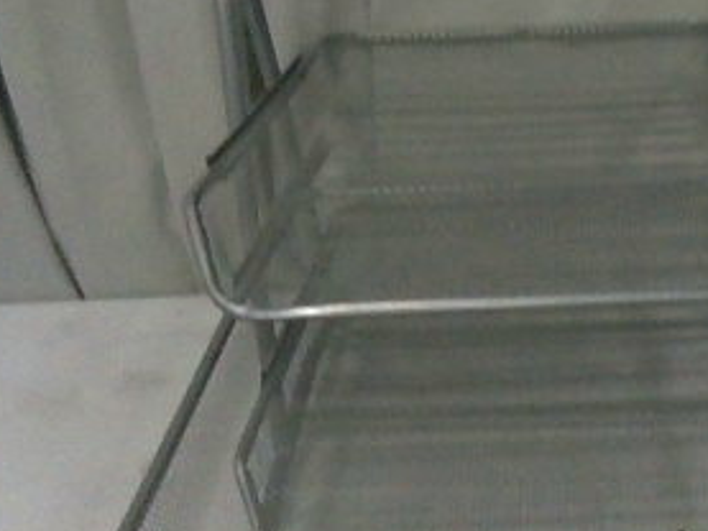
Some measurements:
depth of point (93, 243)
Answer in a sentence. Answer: I'd estimate 77.2 centimetres.
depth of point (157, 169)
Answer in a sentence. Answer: I'd estimate 73.6 centimetres.
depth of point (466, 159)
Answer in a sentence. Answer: I'd estimate 71.5 centimetres.
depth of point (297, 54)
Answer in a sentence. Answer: I'd estimate 68.5 centimetres.
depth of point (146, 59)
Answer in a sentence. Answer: I'd estimate 68.4 centimetres.
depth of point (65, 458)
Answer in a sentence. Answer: I'd estimate 61.9 centimetres.
